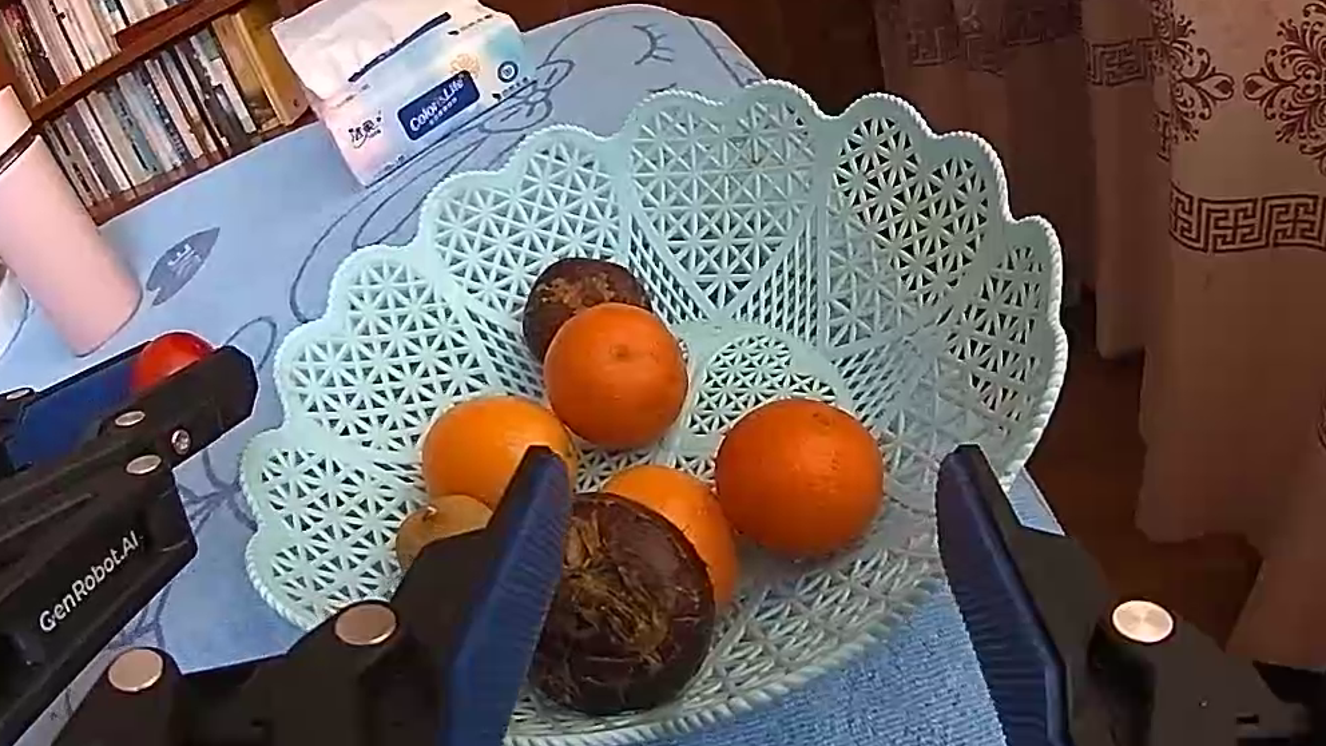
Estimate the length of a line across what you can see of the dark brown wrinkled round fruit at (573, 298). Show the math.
True size ~ 3.8 cm
Endpoints: (523, 322), (631, 272)
Size in pixels = sqrt((631 - 523)**2 + (322 - 272)**2) = 119 px
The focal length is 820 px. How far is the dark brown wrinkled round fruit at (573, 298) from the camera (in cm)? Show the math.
Depth = focal length * true size / size in pixels = 820 * 3.8 / 119 = 26.2 cm
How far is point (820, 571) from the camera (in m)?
0.178
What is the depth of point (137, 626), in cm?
20.7
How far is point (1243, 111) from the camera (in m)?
0.494
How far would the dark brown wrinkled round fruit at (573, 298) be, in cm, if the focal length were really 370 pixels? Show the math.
Depth = focal length * true size / size in pixels = 370 * 3.8 / 119 = 11.8 cm
